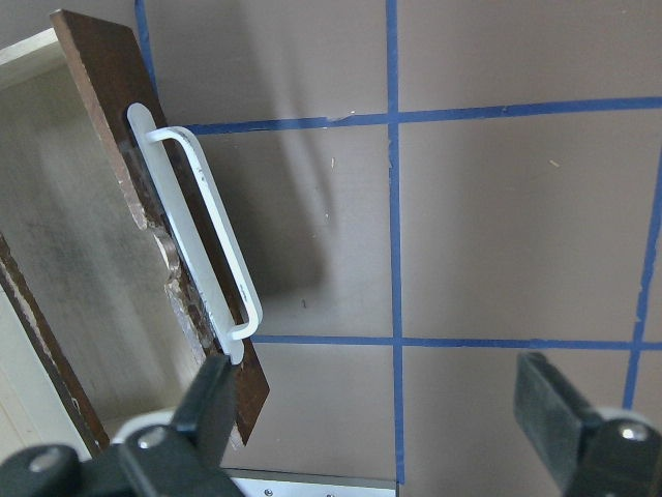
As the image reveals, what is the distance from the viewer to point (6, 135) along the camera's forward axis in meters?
0.378

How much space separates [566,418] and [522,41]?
38.2 cm

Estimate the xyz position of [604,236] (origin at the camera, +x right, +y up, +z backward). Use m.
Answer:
(0.247, 0.009, -0.451)

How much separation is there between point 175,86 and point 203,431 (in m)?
0.433

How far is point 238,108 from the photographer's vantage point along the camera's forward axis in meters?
0.470

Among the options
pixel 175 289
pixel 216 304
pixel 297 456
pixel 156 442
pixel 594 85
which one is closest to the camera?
pixel 156 442

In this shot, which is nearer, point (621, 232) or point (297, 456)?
point (621, 232)

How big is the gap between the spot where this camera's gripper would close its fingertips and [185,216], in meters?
0.233

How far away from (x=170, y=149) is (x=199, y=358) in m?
0.155

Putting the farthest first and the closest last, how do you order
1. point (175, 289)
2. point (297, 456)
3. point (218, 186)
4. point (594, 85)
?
1. point (297, 456)
2. point (218, 186)
3. point (594, 85)
4. point (175, 289)

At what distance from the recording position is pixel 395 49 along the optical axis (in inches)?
16.91

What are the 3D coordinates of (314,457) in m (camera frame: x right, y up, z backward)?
(-0.030, -0.257, -0.591)

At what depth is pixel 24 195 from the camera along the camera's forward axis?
1.287ft

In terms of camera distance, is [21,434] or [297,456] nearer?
[21,434]

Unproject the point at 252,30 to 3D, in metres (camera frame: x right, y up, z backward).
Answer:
(-0.080, 0.198, -0.445)

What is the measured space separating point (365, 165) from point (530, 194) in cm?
15.6

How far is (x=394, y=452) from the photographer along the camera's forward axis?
569 millimetres

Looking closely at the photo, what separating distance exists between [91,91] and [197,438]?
261mm

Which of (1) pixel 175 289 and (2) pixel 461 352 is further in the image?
(2) pixel 461 352

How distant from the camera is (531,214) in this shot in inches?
17.94

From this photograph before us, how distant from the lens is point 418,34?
0.423 m

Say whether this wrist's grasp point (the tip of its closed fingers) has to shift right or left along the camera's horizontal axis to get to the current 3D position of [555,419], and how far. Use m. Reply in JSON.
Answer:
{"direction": "right", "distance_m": 0.041}

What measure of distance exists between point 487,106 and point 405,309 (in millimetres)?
215

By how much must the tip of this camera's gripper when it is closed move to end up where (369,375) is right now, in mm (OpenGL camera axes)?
(22, -105, -382)

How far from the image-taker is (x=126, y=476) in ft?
0.298

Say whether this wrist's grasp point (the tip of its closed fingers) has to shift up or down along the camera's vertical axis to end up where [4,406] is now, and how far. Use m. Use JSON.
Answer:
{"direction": "down", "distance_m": 0.079}

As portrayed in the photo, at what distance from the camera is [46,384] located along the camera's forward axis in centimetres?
33.7
